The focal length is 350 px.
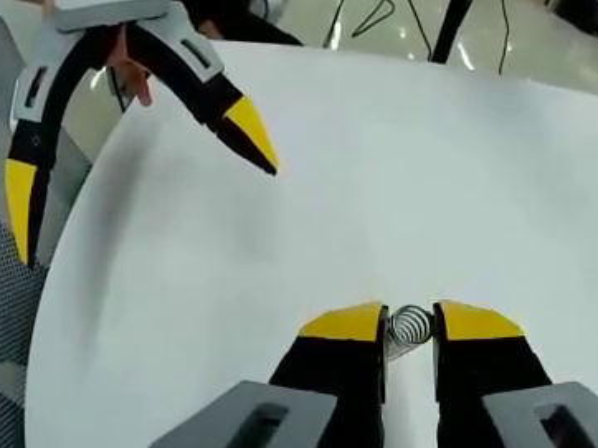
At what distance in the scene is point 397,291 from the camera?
0.234 metres

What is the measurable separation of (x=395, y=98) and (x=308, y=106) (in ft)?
0.343

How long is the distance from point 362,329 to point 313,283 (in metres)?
0.143

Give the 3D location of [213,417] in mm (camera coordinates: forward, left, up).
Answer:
(59, 19, -37)

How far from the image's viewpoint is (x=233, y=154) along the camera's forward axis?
307mm

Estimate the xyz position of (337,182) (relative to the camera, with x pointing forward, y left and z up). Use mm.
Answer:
(291, -33, 35)

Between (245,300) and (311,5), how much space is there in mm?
2505

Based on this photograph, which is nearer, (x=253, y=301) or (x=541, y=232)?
(x=253, y=301)

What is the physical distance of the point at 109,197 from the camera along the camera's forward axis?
0.273m

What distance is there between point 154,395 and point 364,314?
0.164 meters

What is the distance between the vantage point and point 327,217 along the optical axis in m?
0.271

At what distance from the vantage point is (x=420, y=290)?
23.4 centimetres

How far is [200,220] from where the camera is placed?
0.265 meters

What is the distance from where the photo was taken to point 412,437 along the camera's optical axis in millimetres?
175

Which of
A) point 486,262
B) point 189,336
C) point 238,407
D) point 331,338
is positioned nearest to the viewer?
point 238,407

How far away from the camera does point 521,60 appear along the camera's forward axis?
2.104 m

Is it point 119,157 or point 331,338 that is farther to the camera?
point 119,157

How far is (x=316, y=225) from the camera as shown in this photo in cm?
26.6

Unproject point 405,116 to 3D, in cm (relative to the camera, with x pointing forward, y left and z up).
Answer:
(35.0, -11.3, 11.5)

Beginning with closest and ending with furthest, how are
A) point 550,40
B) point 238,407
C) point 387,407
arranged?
point 238,407
point 387,407
point 550,40

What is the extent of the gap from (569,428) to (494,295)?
21.2 cm

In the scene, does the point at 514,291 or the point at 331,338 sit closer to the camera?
the point at 331,338

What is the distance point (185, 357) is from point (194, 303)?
0.038m
